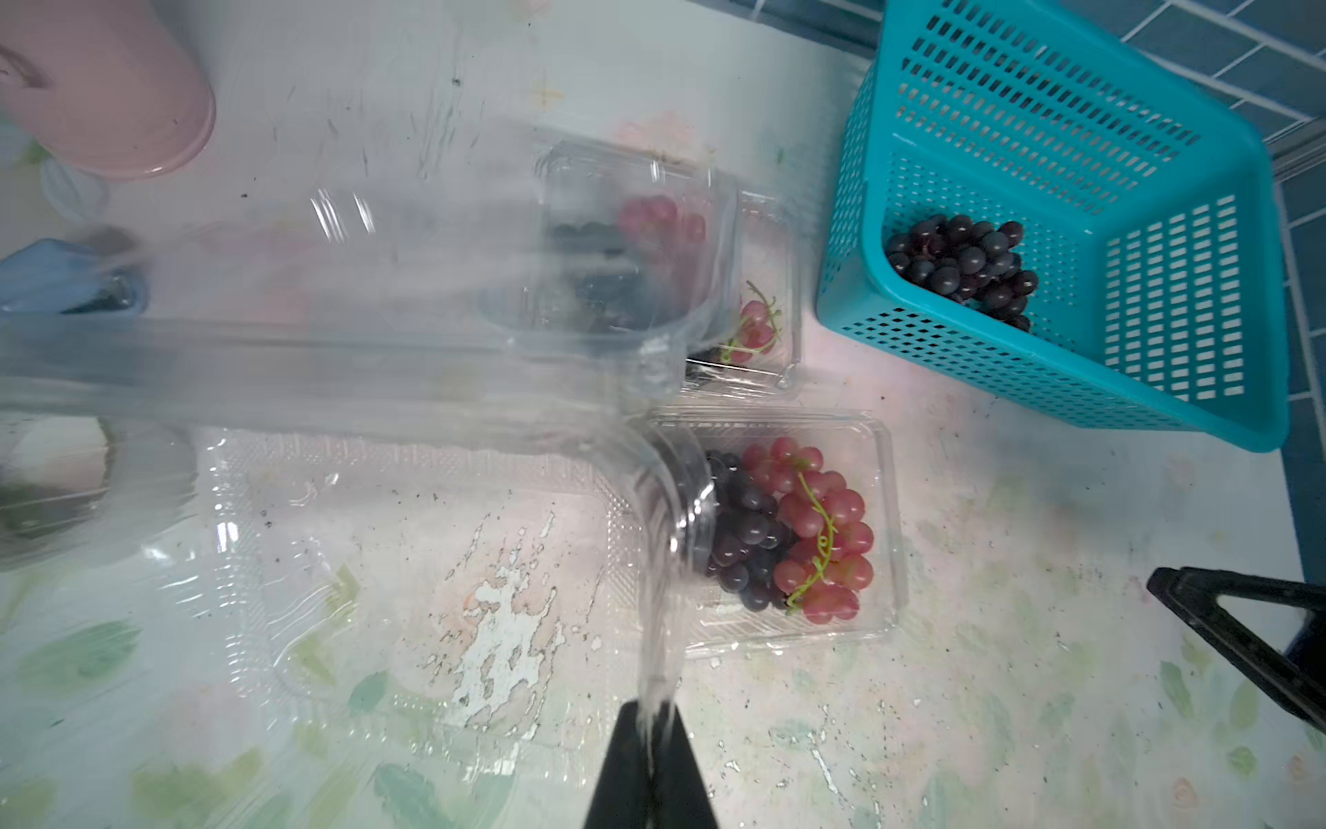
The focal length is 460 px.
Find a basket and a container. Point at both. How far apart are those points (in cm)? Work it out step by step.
Basket: pixel (1015, 116), depth ≈ 39.4 cm
Container: pixel (734, 369), depth ≈ 34.8 cm
Offset across the image ≈ 32.4 cm
Depth offset = 39.4 - 34.8 = 4.6 cm
Straight-line distance = √(offset across the image² + depth offset²) = √(32.4² + 4.6²) = 32.7 cm
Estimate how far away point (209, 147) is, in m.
0.288
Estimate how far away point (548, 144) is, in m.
0.343
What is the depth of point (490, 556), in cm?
28.9
